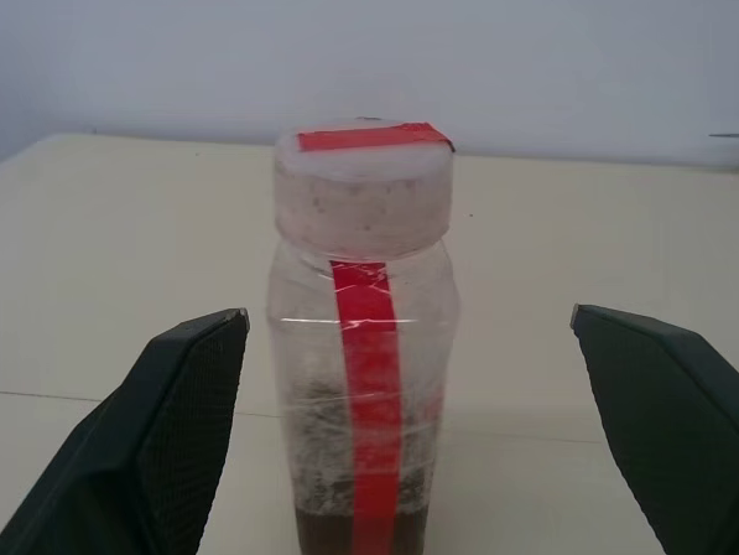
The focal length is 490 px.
Depth reading at the spot at pixel (370, 379)?
(1) 0.05 m (2) 0.02 m (3) 0.01 m (4) 0.11 m
4
Can you estimate how far the spot at pixel (194, 323) is from the spot at pixel (338, 415)?
(1) 0.08 m (2) 0.02 m (3) 0.01 m (4) 0.04 m
4
Distance, the spot at pixel (697, 378) to the spot at pixel (349, 373)?
(1) 0.11 m (2) 0.07 m
2
For the spot at pixel (385, 380) and the spot at pixel (194, 323), which is farther from the camera?
(1) the spot at pixel (385, 380) (2) the spot at pixel (194, 323)
1
In three-dimensional space, how far apart are the spot at pixel (385, 380) and the spot at pixel (706, 375)? Roughly is fine.
0.06 m.
Camera-to-spot at pixel (338, 415) range?
(1) 0.26 m (2) 0.12 m (3) 0.08 m (4) 0.17 m
2
What's the depth to the spot at pixel (349, 373)?
(1) 0.47 m (2) 0.11 m (3) 0.18 m (4) 0.29 m
2
